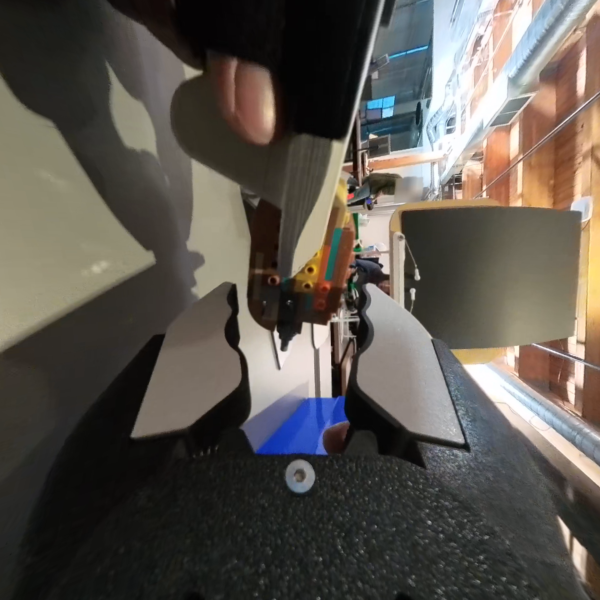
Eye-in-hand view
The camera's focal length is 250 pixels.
What's the z-distance of the spot at (518, 358) from the camera?
~3.816 meters
The model near (324, 276) vs the spot at (227, 191): is the first one nearer the camera?
Yes
How far is the spot at (185, 374) from me, looking through this camera?
~0.075 meters
How far off is the spot at (11, 537) from whoever took this picture?
~0.076 meters
Looking at this photo, is the spot at (531, 170) farther from the camera than the spot at (418, 231)?
Yes
Give the depth of the spot at (367, 145) relative to the camera.
~3.698 meters
